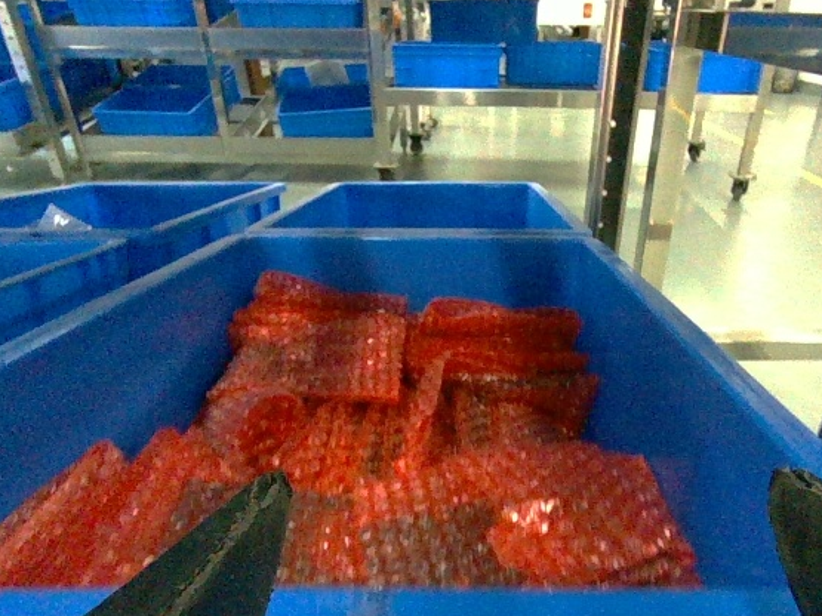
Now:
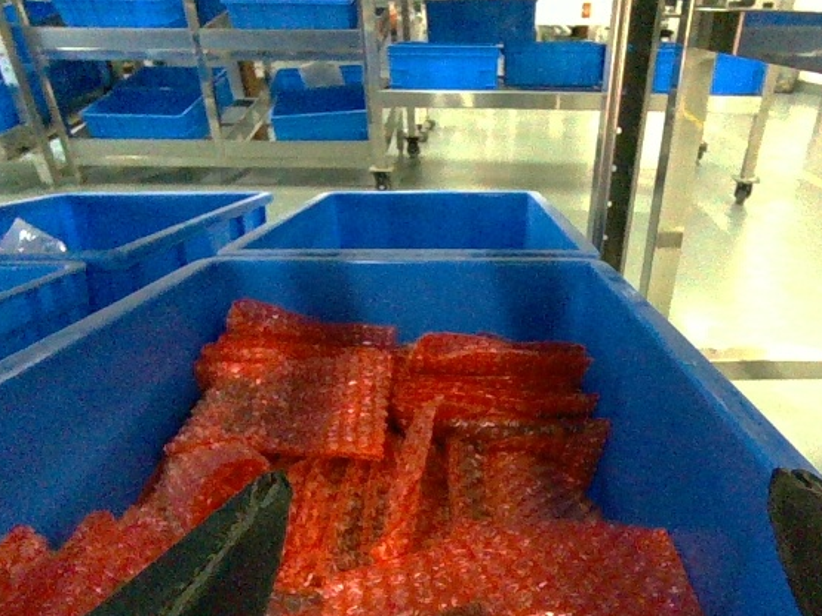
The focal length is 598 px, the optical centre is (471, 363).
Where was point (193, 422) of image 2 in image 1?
[230, 373]
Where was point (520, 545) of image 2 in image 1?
[518, 457]
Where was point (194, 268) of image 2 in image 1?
[225, 243]
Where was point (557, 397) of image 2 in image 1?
[552, 355]
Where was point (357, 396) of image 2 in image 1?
[375, 351]
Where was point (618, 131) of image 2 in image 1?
[612, 124]
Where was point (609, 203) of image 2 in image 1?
[604, 192]
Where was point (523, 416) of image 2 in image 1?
[522, 372]
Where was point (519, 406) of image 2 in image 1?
[518, 362]
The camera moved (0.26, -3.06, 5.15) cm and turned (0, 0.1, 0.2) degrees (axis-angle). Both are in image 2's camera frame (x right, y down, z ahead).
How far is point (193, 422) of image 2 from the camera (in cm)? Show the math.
Match in image 1: (230, 373)
Lens distortion: small
Without the rotation = (230, 373) rotated by (0, -0.1, -0.2) degrees = (229, 374)
Shift in y = 374 - 422 = -48 px
Pixels from centre = 374 - 363 = 11 px
Depth = (focal length * move down - pixels from centre * move ahead) / shift = (598 * (-3.06) - 11 * 5.15) / (-48) = (-1829.88 - 56.65) / (-48) = -1886.53 / (-48) = 39.3 cm
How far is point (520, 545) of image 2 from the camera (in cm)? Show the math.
Match in image 1: (518, 457)
Lens distortion: small
Without the rotation = (518, 457) rotated by (0, -0.1, -0.2) degrees = (517, 457)
Shift in y = 457 - 545 = -88 px
Pixels from centre = 457 - 363 = 94 px
Depth = (focal length * move down - pixels from centre * move ahead) / shift = (598 * (-3.06) - 94 * 5.15) / (-88) = (-1829.88 - 484.1) / (-88) = -2313.98 / (-88) = 26.3 cm
